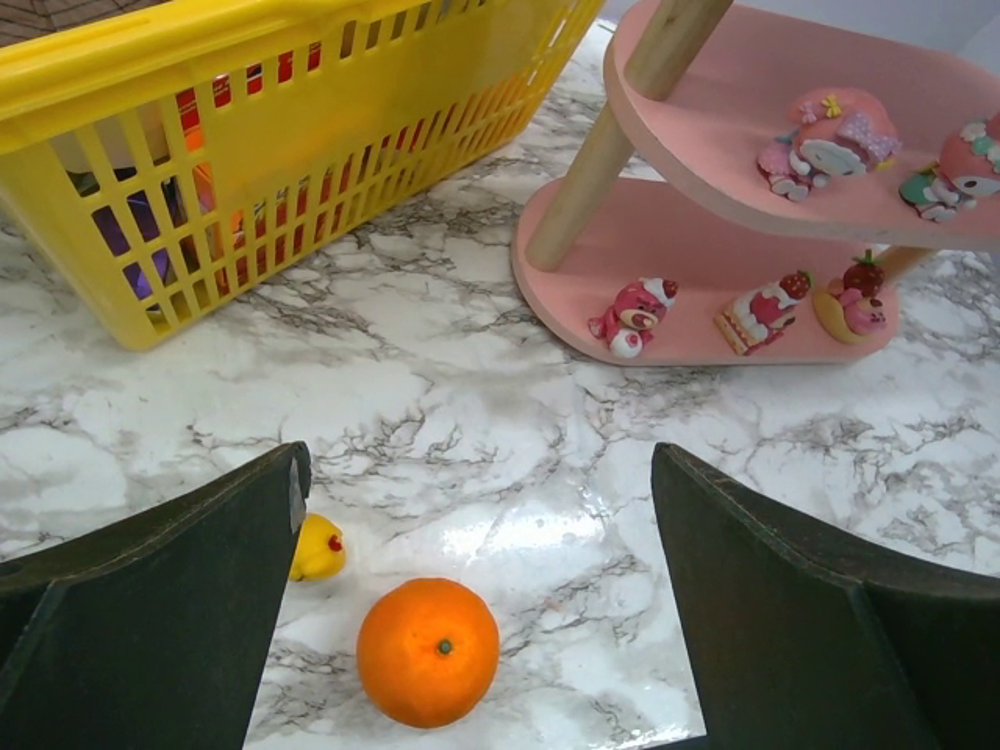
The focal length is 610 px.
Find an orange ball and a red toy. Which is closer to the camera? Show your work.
Orange ball: at (428, 639), depth ≈ 30.4 cm
Red toy: at (641, 305), depth ≈ 42.3 cm
Comparison: 30.4 < 42.3
Answer: orange ball
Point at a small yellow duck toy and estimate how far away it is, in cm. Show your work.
Pixel: (321, 555)
Endpoints: (314, 578), (329, 520)
Size in the image = sqrt((329 - 314)^2 + (578 - 520)^2) = 60 px
Real size ≈ 3.0 cm
Distance = focal length * real size / size in the image = 610 * 3.0 / 60 = 30.5 cm
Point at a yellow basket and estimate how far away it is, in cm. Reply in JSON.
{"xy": [192, 144], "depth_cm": 25.6}
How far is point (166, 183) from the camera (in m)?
0.269
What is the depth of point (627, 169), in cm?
59.4
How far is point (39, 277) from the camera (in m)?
0.384
